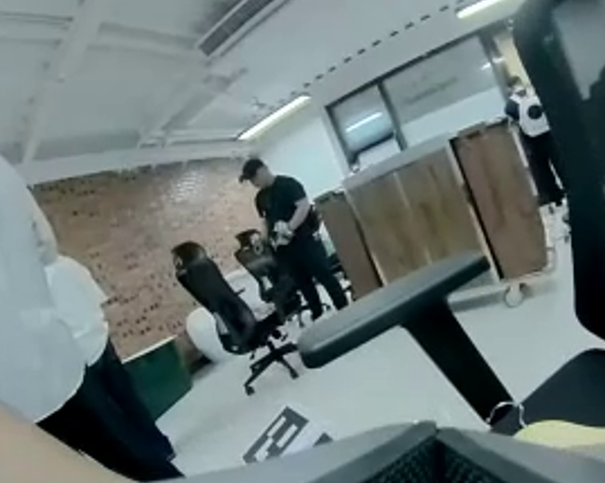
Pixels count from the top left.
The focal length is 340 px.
The z-distance from the camera to the surface at (286, 250) is 3.05 m.
The estimated distance from the surface at (192, 387) to the surface at (187, 86) is 2.82 m.
The camera depth at the surface at (432, 70) is 3.98 m.
The surface at (230, 436) appears at a camera distance of 1.93 m.
Seen from the camera, the surface at (187, 86) lies at a depth of 3.31 m.
The distance between the lens and the surface at (147, 335) is 3.57 m.
The surface at (441, 156) appears at a camera distance of 1.60 m.
distance from the surface at (286, 250) to the surface at (432, 70) is roughly 3.06 m
